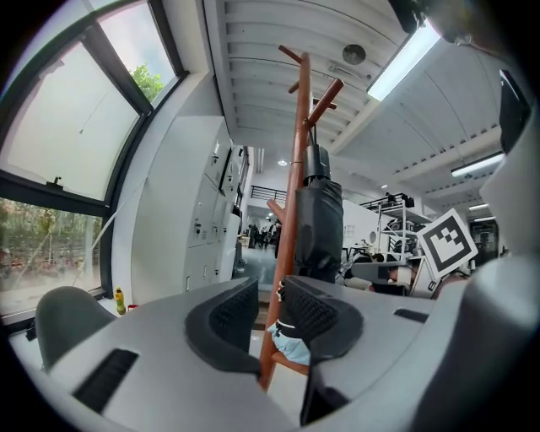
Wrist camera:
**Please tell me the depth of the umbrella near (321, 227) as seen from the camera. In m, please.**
0.120m

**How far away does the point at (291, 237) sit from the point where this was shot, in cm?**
16.3cm

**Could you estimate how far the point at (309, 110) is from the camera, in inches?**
7.6in

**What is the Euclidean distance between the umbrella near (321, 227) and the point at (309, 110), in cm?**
22.2cm

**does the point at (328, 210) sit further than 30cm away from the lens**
no

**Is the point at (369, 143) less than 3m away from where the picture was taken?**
yes

